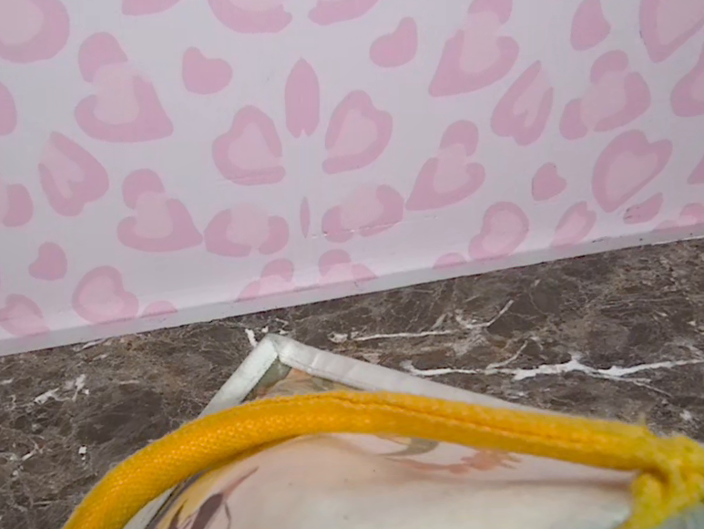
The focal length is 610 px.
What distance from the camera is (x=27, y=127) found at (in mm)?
449

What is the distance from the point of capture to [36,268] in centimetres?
50.8

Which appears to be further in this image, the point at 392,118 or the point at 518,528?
the point at 392,118

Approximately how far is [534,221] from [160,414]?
396 mm

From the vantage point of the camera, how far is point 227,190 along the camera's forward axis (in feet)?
1.712

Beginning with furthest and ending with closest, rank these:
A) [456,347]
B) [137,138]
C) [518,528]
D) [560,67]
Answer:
[560,67], [456,347], [137,138], [518,528]

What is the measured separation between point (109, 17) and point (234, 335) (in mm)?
241

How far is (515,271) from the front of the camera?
1.958 feet

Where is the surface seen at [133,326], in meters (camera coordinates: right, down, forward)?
(-0.198, 0.054, 0.526)

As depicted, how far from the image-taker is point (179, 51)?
0.458m

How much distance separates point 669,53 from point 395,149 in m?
0.234

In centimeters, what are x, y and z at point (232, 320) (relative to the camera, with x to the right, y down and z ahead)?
(-10.9, 4.9, 53.7)

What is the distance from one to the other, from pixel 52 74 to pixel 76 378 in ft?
0.714

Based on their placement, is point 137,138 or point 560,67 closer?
point 137,138

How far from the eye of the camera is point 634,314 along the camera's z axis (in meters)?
0.555

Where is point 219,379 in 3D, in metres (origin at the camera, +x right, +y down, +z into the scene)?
(-0.109, 0.089, 0.479)

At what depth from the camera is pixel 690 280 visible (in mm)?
591

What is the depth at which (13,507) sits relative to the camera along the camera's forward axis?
0.381m

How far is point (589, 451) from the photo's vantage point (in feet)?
0.356

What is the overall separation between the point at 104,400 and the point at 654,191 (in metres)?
0.547

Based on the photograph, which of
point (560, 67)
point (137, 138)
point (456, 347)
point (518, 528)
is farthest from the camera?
point (560, 67)

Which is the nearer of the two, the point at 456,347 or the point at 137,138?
the point at 137,138

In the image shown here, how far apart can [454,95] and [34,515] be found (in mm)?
442
